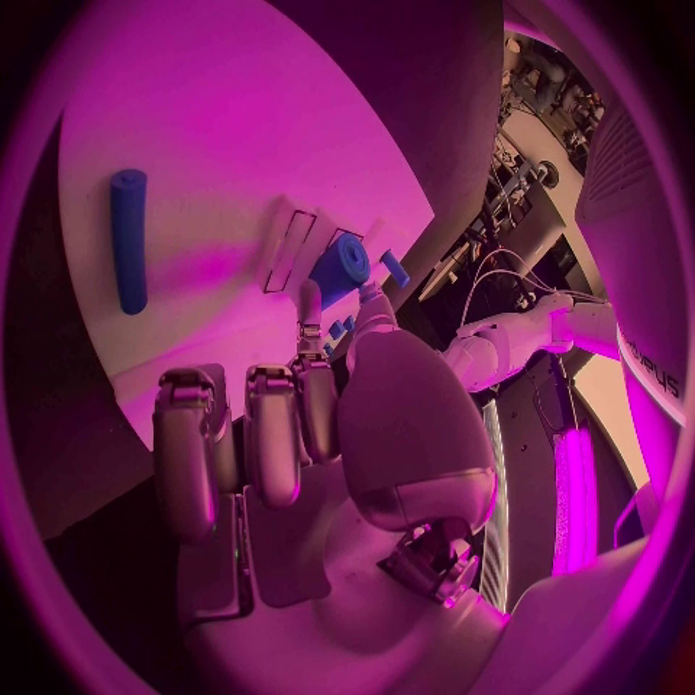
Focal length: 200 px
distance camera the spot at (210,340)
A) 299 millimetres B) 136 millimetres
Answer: B
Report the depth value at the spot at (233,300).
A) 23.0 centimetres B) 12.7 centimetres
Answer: B
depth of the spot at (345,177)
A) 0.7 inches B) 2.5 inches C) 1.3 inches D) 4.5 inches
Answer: D
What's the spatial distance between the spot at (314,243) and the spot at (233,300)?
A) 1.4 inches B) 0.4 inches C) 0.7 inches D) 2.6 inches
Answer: D
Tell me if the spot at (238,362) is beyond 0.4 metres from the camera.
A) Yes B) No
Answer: B
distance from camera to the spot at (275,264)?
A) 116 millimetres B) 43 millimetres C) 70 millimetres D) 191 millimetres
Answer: A
